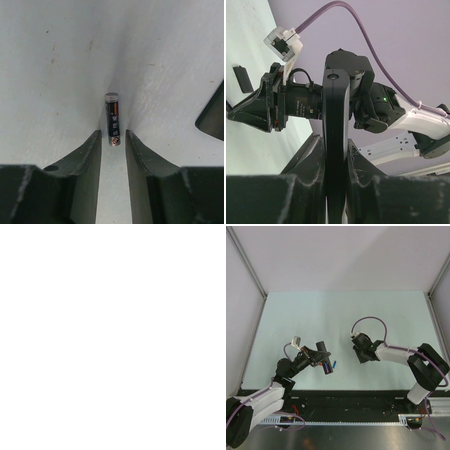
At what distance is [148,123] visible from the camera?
0.506 ft

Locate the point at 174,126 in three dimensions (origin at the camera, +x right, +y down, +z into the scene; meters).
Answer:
(0.054, 0.013, 0.156)

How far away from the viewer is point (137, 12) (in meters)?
0.123

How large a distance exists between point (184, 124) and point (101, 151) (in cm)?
7.6

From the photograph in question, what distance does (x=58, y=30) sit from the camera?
0.126m

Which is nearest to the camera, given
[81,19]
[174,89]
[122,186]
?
[81,19]

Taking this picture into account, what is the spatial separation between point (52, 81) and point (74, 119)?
35mm

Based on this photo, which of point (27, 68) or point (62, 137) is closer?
point (27, 68)

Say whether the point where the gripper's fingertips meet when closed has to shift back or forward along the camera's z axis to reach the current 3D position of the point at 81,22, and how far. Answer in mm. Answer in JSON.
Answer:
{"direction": "back", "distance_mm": 25}

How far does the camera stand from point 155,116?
0.499 ft

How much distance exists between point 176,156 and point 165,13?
119mm

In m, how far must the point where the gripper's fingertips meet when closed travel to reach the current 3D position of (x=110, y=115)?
0.017

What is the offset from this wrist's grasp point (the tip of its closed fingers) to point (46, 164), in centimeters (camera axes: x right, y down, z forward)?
(-6.1, 3.0, 1.8)

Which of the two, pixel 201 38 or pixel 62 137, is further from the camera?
pixel 62 137

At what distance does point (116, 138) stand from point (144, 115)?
0.030 metres

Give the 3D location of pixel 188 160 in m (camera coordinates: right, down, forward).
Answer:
(0.072, 0.045, 0.169)

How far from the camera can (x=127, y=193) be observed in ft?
0.599

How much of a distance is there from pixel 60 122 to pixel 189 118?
10.9 cm

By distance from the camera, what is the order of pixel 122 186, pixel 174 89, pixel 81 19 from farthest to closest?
pixel 122 186 > pixel 174 89 > pixel 81 19

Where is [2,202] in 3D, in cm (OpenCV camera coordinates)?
(-1.9, 1.5, 3.1)

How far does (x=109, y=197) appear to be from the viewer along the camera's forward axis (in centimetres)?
18.4

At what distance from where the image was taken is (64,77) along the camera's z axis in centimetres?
13.8

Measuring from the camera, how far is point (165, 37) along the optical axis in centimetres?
12.9

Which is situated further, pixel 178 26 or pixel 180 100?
pixel 180 100

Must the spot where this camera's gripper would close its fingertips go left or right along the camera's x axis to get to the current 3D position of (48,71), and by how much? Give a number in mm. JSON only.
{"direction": "left", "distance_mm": 48}

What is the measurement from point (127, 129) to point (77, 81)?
5.7 cm

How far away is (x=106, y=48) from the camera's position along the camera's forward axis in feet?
0.430
